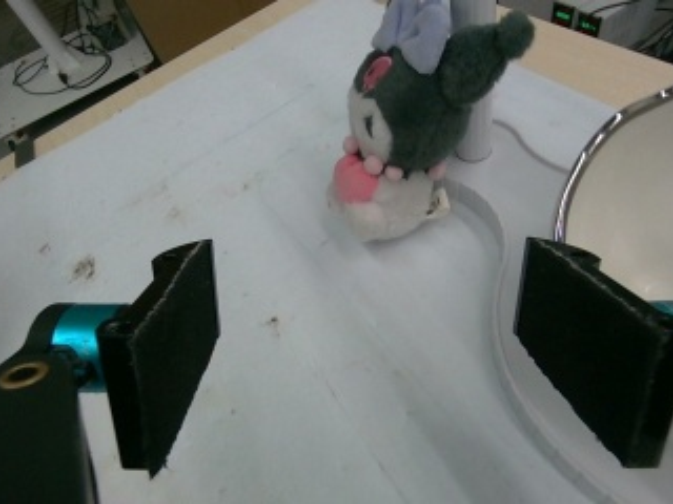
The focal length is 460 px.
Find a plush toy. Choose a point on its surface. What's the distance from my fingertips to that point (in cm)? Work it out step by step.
Where the fingertips would meet: at (355, 278), depth: about 11.2 cm
Plush toy: at (430, 70), depth: about 19.1 cm
Forward = object depth - fingertip depth = 19.1 - 11.2 = 7.9 cm
Right of the fingertips: about 3.8 cm
Down from the fingertips: about -8.3 cm
Distance = sqrt(forward^2 + right^2 + down^2) = sqrt(7.9^2 + 3.8^2 + (-8.3)^2) = 12.1 cm
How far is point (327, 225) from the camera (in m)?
0.284
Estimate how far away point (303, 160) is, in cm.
32.6
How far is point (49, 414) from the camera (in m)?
0.054
